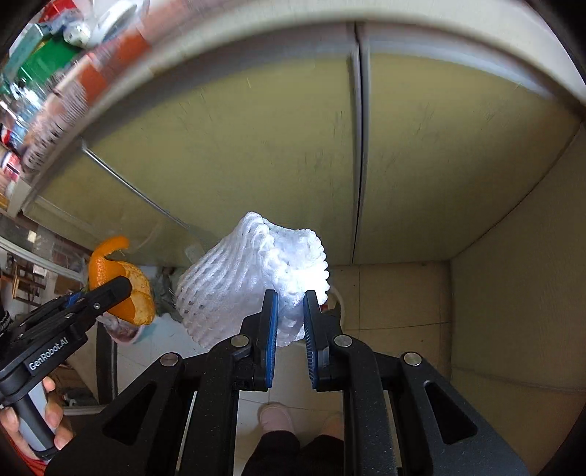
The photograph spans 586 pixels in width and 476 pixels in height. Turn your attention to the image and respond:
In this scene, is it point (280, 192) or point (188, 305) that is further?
point (280, 192)

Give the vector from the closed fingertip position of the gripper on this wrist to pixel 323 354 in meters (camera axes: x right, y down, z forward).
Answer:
(0.012, 0.002, -0.059)

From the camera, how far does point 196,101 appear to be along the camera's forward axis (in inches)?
5.73

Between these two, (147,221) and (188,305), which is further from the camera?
(147,221)

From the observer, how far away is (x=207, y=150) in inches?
8.04

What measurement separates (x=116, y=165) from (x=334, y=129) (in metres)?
0.256

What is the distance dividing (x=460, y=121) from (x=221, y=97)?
203 mm

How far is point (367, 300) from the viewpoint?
2.099 feet

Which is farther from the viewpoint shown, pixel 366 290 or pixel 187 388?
pixel 366 290

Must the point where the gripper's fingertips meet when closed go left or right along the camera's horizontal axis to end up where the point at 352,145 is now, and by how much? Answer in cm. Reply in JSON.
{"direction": "right", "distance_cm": 6.1}

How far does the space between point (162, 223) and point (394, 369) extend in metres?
0.435

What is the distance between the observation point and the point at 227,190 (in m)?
0.275

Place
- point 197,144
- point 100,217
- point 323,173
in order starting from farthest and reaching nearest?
point 100,217, point 323,173, point 197,144

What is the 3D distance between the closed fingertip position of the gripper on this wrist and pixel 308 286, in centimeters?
1.6

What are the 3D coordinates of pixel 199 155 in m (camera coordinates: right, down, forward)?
(-0.090, -0.090, 0.210)

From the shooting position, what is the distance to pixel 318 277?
138mm

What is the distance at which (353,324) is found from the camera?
24.63 inches

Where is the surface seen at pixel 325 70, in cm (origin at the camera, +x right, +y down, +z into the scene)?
(2.7, -11.8, 12.0)

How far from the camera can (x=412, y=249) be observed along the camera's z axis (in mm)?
454

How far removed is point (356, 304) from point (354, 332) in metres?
0.087

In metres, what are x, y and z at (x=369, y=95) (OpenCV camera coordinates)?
(0.062, -0.110, 0.136)

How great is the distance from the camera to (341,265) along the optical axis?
690mm

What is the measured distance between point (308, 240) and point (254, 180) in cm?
14.6

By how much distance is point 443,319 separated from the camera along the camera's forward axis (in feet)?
1.815

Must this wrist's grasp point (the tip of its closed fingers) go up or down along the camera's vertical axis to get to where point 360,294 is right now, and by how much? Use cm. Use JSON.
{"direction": "down", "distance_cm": 12.3}

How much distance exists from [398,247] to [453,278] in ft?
1.006

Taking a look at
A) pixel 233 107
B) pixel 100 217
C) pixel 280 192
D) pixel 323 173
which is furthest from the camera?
pixel 100 217
